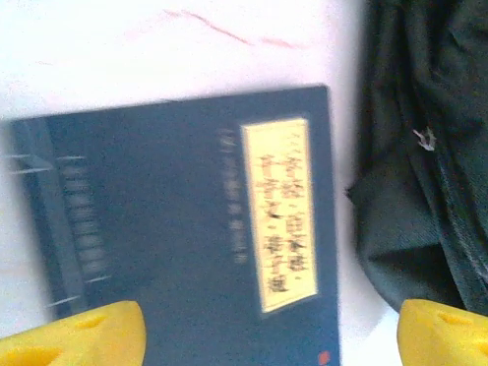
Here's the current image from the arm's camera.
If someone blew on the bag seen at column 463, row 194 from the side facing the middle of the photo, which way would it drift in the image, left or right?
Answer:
right
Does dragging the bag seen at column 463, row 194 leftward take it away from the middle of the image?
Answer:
no
